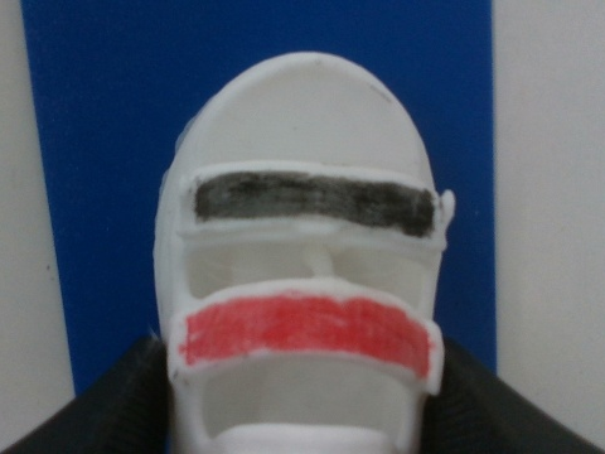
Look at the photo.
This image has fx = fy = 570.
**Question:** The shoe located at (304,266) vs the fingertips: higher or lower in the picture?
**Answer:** higher

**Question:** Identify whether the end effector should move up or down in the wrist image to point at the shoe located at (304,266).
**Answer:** up

